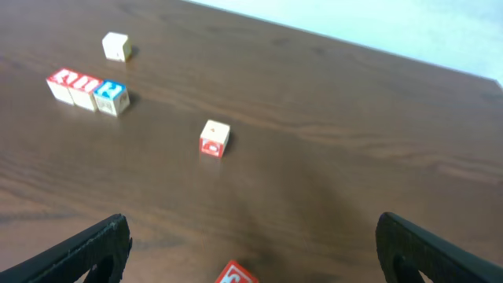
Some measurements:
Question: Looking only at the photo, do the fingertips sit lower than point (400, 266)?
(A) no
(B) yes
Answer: A

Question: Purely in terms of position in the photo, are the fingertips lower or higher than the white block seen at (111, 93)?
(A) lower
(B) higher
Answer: A

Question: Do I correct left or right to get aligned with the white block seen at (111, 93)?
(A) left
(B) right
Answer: A

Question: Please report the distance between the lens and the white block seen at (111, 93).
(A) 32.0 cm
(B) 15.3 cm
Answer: A

